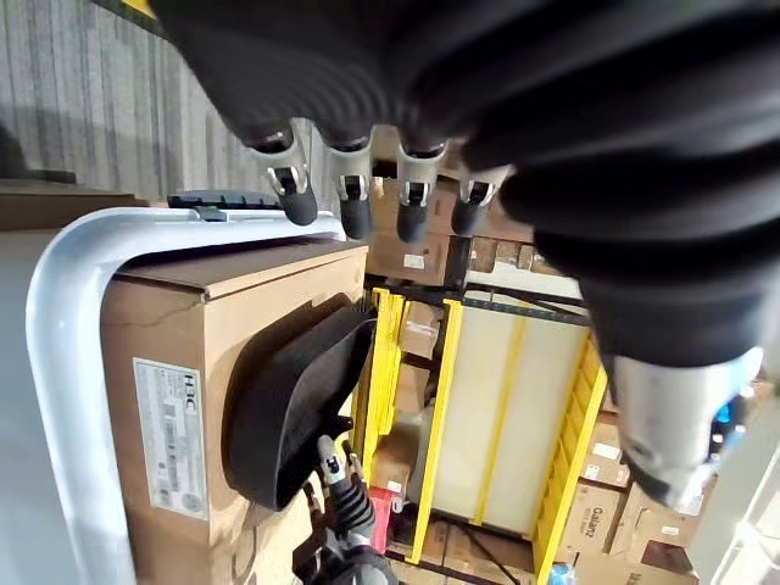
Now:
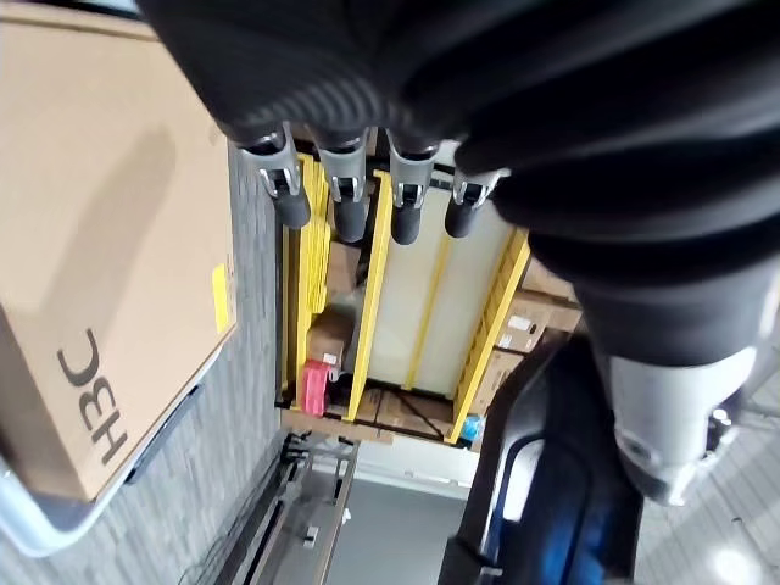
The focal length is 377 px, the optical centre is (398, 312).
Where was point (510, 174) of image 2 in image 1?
on the gripper
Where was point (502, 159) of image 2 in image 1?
on the gripper
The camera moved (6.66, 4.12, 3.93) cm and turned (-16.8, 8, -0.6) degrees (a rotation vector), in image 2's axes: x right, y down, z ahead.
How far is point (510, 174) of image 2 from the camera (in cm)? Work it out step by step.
In image 1: it moves with the camera, so can't triangulate
Depth by eye ≈ 10.0 cm
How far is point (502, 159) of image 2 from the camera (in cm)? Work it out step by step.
In image 1: it moves with the camera, so can't triangulate
Depth by eye ≈ 8.4 cm
